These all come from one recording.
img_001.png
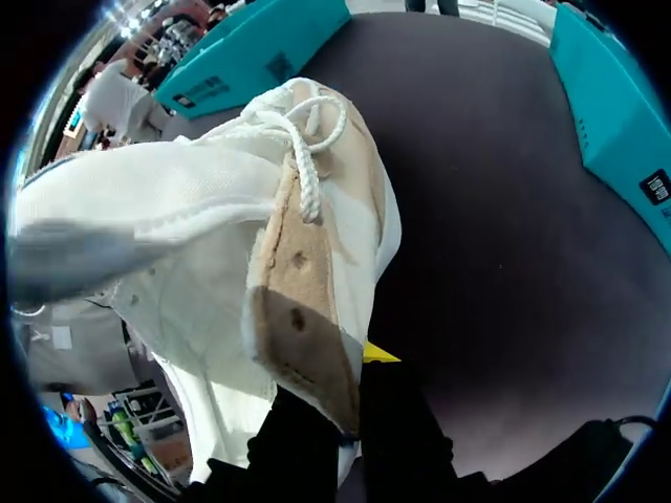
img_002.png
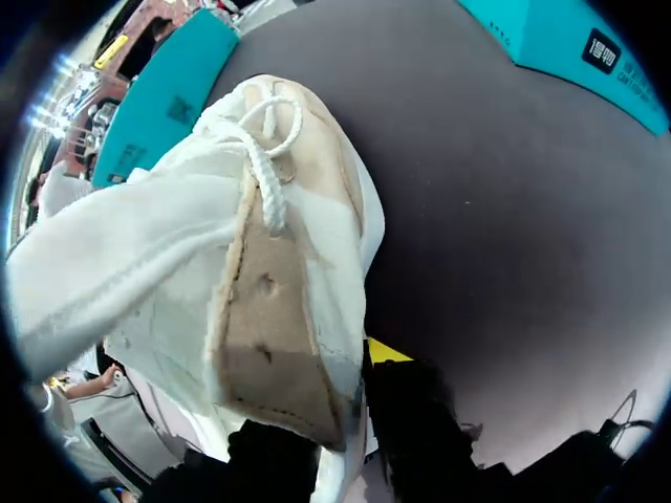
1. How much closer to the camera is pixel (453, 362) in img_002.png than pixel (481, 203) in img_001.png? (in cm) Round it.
5
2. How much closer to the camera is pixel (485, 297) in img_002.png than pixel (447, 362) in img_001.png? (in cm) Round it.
4
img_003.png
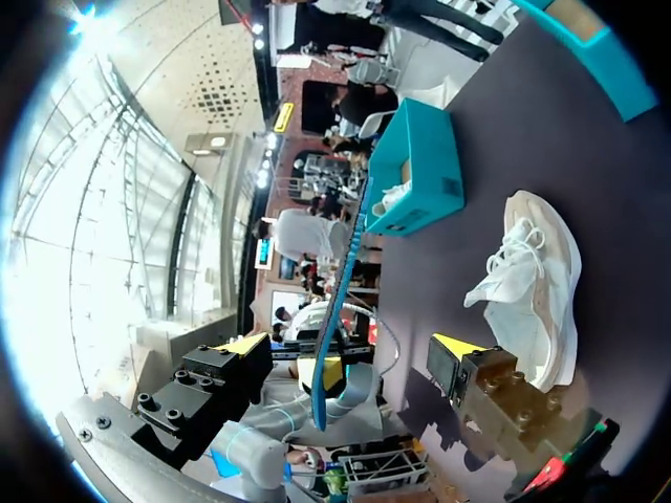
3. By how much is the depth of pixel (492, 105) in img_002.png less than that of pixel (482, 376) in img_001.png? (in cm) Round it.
3
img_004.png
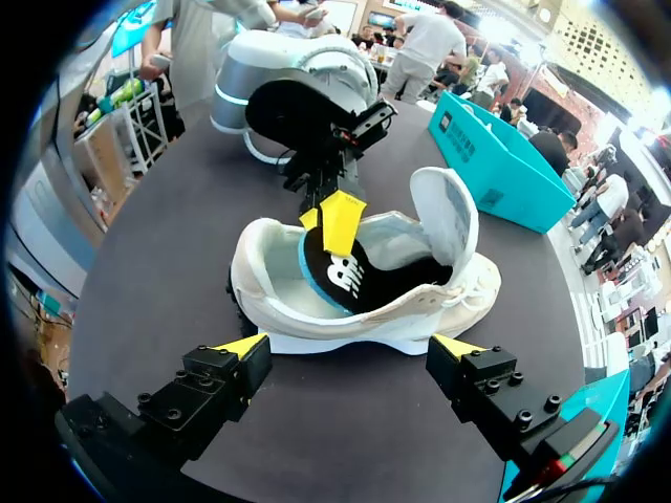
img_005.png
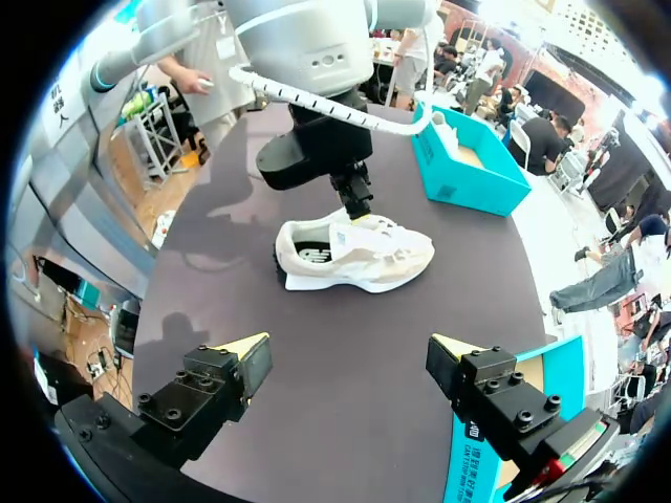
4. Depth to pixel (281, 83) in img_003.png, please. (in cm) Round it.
476
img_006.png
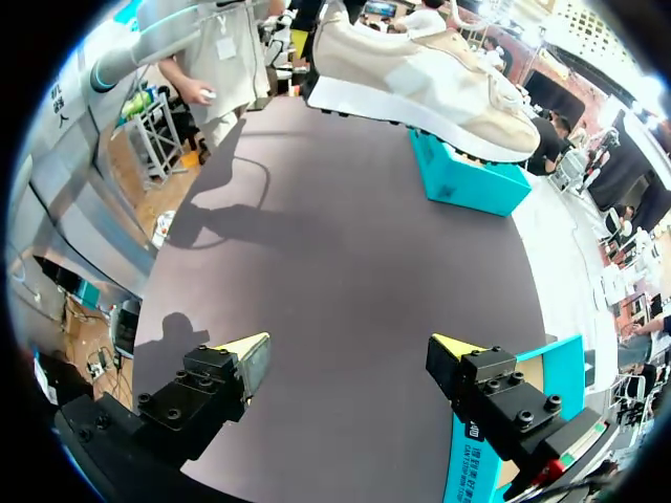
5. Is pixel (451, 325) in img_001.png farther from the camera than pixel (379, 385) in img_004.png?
no
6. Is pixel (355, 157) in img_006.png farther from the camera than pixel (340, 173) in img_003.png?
no
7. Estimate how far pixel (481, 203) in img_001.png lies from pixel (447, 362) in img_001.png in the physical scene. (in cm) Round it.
14
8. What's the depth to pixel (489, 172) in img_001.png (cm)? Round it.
16
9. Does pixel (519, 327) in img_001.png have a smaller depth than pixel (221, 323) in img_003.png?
yes
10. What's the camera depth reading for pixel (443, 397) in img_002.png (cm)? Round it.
12
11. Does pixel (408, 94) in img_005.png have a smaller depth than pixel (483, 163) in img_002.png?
no
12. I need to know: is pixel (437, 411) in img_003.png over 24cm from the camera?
yes
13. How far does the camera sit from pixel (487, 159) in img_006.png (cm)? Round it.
18
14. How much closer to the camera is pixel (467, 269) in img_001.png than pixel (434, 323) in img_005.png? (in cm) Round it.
22
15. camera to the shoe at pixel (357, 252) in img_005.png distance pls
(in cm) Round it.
32
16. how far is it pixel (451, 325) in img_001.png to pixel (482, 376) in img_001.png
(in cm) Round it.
6
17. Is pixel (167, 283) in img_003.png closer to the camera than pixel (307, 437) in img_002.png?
no
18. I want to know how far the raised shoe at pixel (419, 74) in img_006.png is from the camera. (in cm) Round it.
13
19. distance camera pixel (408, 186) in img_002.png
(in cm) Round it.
13
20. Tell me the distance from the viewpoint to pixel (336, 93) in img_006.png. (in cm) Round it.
16
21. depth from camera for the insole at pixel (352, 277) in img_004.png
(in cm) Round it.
15
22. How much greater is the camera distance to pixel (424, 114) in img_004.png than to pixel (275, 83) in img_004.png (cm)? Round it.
53
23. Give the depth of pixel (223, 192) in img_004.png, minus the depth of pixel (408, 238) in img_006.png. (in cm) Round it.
-19
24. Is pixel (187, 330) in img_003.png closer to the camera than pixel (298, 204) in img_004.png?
no
